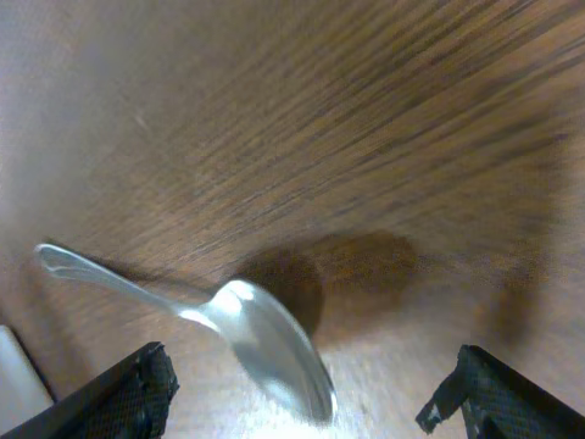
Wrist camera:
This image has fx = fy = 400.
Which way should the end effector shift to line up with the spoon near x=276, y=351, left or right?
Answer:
left
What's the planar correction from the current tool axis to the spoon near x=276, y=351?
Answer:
left 1.2 centimetres, down 2.6 centimetres
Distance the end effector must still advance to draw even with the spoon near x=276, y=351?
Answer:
3.1 centimetres
